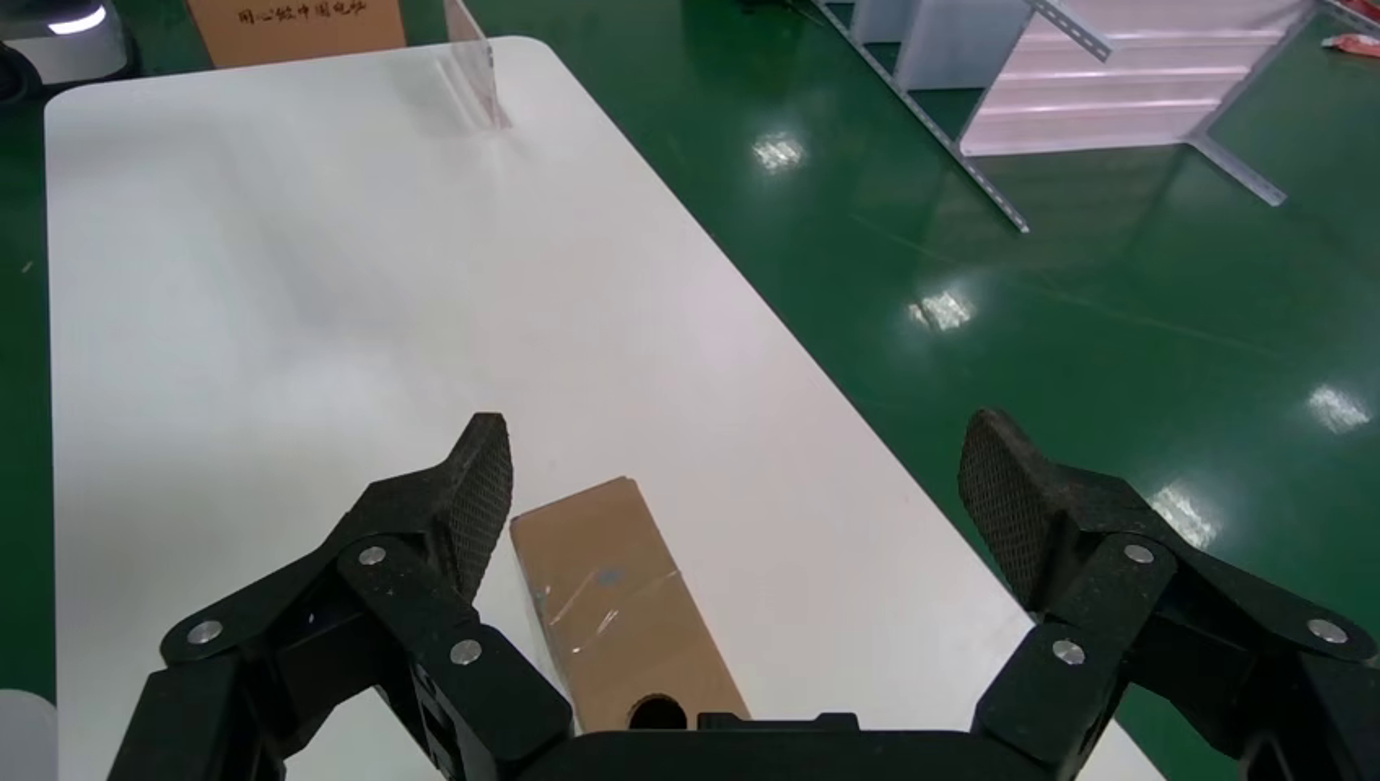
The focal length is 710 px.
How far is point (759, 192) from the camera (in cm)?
185.1
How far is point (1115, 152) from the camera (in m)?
2.107
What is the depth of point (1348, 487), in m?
1.430
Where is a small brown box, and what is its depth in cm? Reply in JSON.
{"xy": [635, 651], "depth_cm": 22.9}
